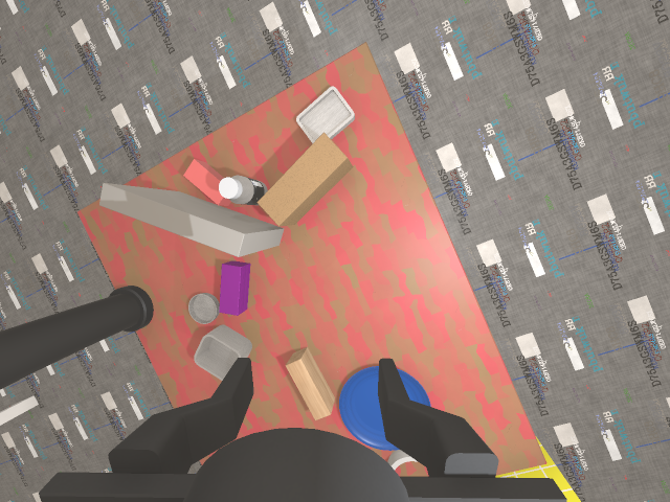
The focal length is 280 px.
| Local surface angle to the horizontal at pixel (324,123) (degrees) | 0° |
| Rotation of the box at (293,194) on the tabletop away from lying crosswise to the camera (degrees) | 43° |
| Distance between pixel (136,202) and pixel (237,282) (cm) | 18.7 centimeters |
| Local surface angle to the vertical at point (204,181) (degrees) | 90° |
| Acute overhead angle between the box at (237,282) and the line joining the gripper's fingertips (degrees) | 83° |
